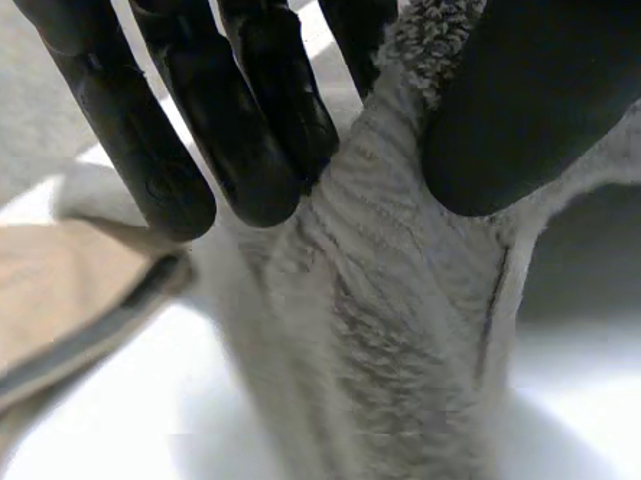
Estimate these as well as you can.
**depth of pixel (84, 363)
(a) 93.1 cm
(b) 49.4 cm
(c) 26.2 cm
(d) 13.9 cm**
c

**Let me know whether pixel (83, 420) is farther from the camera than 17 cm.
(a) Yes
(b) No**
a

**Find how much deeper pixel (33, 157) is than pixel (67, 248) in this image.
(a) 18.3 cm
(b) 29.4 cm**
b

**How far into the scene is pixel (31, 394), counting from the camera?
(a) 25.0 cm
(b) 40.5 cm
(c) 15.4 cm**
a

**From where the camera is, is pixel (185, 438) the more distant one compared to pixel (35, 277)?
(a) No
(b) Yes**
a

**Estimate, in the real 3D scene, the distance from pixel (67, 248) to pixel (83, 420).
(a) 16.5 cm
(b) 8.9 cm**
b

